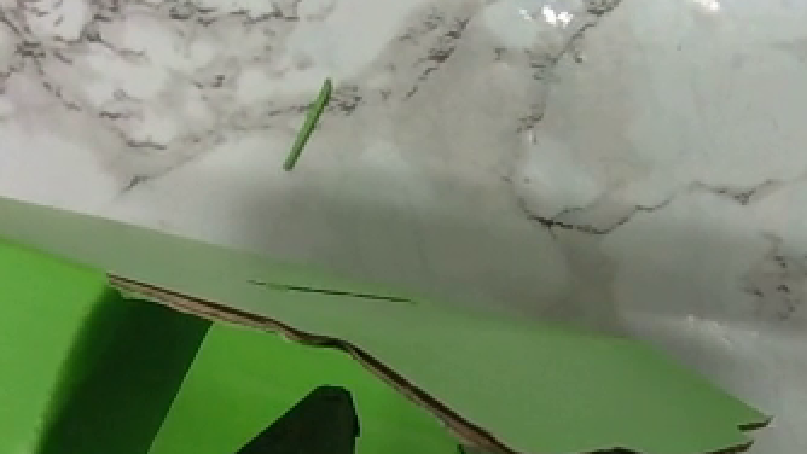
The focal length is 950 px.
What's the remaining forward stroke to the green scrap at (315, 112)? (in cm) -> Counting only the direction the gripper points, the green scrap at (315, 112) is ahead of the jaw tips by 10.2 cm.
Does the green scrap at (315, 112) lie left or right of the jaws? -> Horizontally, the green scrap at (315, 112) is offset from the gripper to the left.
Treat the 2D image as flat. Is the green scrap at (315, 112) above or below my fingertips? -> In the 2D image, the green scrap at (315, 112) is above the fingertips.
